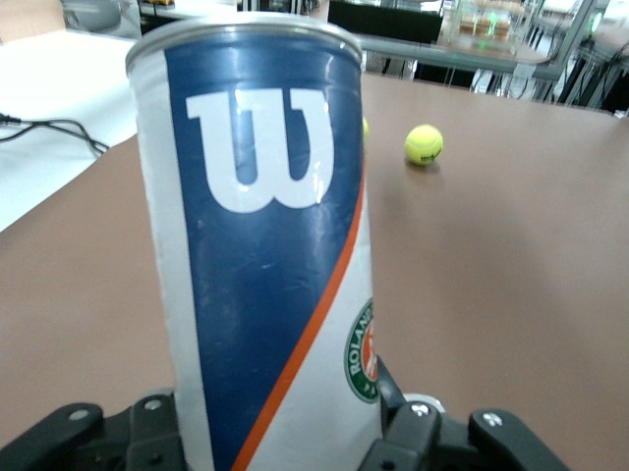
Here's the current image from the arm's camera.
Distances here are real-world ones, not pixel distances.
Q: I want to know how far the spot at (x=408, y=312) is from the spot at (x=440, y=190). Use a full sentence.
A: In the real scene, the spot at (x=408, y=312) and the spot at (x=440, y=190) are separated by 29.5 cm, point to point.
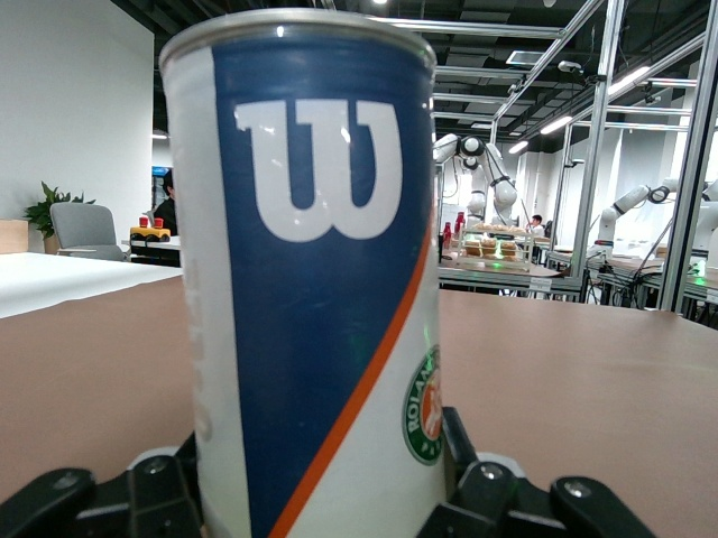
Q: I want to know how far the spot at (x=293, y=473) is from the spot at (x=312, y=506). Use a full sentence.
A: In the real scene, the spot at (x=293, y=473) and the spot at (x=312, y=506) are separated by 0.8 cm, point to point.
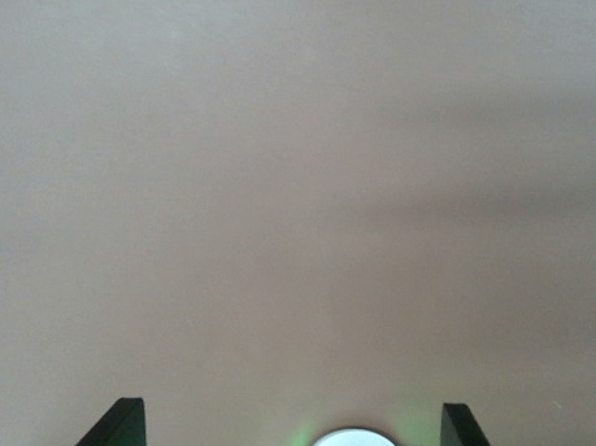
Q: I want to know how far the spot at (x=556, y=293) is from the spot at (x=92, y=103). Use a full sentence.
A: In the real scene, the spot at (x=556, y=293) and the spot at (x=92, y=103) are separated by 62.6 cm, point to point.
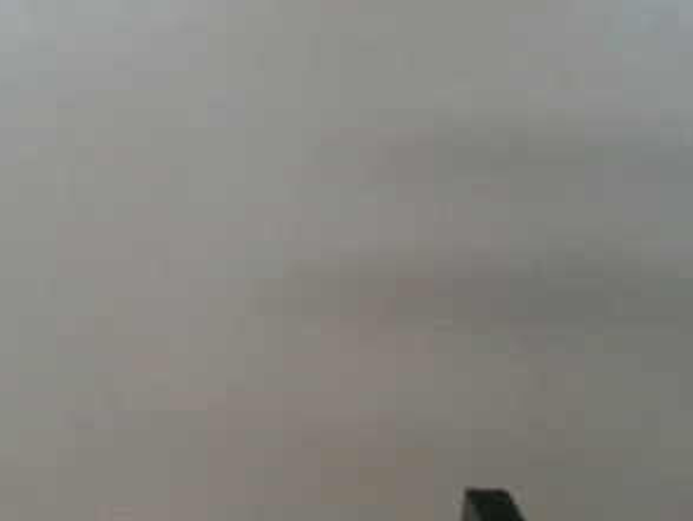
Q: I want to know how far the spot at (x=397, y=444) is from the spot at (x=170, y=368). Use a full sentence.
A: In the real scene, the spot at (x=397, y=444) and the spot at (x=170, y=368) are separated by 16.4 cm, point to point.
